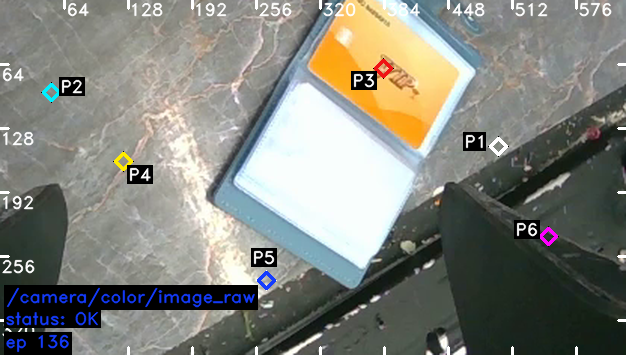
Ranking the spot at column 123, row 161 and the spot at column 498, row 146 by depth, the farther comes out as the spot at column 498, row 146.
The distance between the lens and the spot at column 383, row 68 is 14.1 inches.
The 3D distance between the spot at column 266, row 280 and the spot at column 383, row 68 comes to 5.1 inches.
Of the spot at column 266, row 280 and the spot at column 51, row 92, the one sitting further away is the spot at column 266, row 280.
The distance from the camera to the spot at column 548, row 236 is 4.4 inches.
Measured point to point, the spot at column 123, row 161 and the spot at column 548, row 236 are 9.1 inches apart.
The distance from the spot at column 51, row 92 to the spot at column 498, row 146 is 10.7 inches.
